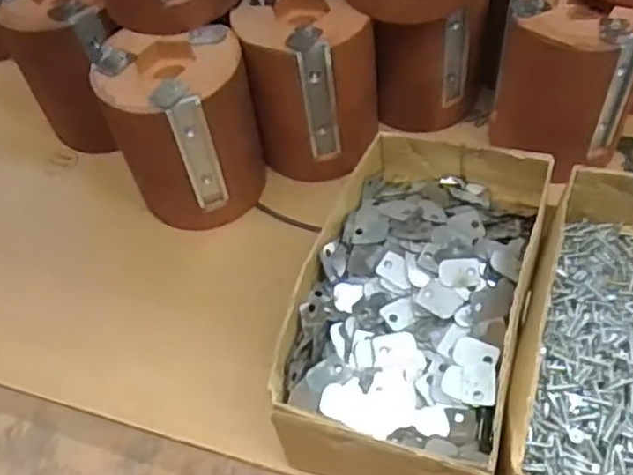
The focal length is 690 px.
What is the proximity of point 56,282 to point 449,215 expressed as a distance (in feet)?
0.78

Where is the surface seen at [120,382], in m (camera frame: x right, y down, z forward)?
(-0.107, 0.079, 0.377)

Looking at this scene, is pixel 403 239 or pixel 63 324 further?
pixel 63 324

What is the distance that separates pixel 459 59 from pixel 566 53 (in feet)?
0.28

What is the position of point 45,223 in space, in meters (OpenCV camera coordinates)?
(-0.172, -0.009, 0.442)

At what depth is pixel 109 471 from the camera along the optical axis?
0.35 m

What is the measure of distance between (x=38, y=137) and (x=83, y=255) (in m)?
0.10

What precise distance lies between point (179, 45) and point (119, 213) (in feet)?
0.40

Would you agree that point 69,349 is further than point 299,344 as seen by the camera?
Yes

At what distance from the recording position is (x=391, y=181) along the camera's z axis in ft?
1.29

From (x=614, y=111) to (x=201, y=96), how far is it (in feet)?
0.76

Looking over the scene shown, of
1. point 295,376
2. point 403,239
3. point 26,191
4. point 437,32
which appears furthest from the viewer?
point 26,191

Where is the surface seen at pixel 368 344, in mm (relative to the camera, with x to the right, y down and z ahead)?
(25, 51, 327)

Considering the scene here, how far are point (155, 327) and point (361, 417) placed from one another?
14.6 centimetres

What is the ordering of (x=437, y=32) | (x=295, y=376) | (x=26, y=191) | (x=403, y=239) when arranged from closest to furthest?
1. (x=295, y=376)
2. (x=403, y=239)
3. (x=437, y=32)
4. (x=26, y=191)

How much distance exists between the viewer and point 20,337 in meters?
0.40

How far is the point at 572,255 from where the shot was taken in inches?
14.20

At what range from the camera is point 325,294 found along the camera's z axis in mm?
341

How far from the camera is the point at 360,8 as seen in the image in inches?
14.57

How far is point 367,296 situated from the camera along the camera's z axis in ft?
1.11

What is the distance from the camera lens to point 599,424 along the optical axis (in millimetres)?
291

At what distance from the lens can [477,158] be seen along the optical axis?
36.8 centimetres
